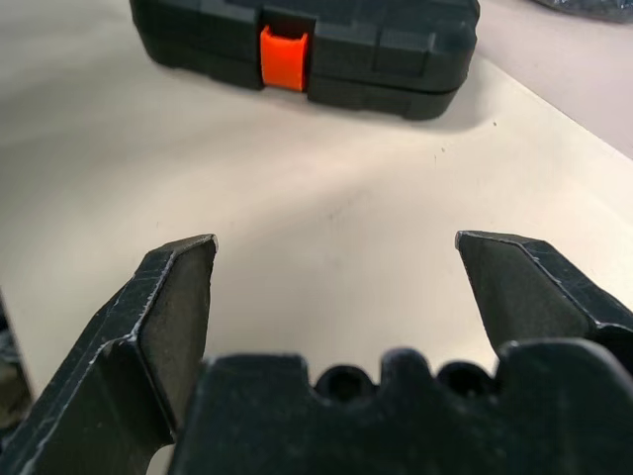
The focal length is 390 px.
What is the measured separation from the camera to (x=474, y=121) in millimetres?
249

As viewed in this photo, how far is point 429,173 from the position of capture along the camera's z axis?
22.2 cm

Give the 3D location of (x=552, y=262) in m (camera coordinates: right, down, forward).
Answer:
(0.042, 0.005, 0.069)

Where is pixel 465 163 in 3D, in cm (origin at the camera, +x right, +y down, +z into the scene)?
(8.9, -4.2, 22.8)

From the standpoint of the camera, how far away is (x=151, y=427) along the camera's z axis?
63 millimetres

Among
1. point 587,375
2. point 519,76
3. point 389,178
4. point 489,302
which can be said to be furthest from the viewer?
point 519,76

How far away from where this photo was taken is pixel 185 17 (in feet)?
0.739

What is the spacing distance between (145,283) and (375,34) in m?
0.202

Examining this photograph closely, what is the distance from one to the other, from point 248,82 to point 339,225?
12.0 cm

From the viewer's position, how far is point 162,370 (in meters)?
0.063

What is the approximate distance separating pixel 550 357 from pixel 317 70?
0.708 feet

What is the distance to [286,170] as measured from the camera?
8.47 inches

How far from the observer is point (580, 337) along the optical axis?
0.196ft

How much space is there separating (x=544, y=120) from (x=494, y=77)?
1.89 inches

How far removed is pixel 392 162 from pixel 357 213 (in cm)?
4.4

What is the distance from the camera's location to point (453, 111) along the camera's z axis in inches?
9.94

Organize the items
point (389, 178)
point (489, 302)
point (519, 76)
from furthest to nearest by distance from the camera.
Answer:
1. point (519, 76)
2. point (389, 178)
3. point (489, 302)

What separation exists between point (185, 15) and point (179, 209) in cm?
11.8

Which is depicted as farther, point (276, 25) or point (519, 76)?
point (519, 76)

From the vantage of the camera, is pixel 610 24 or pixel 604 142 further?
pixel 610 24

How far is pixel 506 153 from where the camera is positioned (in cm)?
23.6

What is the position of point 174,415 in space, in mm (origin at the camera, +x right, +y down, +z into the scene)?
(-23, 30, 65)

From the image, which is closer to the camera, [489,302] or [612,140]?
[489,302]
